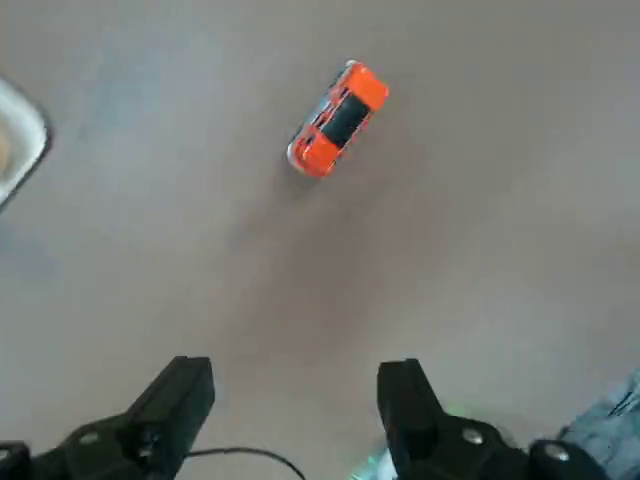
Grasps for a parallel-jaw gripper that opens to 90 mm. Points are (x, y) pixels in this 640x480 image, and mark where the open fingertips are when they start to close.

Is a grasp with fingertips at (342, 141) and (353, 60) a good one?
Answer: No

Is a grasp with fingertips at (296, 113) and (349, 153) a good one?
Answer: Yes

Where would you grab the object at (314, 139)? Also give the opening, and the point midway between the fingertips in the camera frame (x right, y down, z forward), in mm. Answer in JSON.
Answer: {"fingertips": [[308, 105], [353, 142]], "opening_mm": 64, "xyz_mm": [9, -129, 417]}

